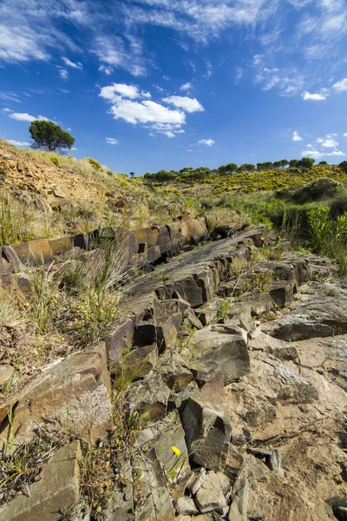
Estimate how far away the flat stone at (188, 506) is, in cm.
193.8
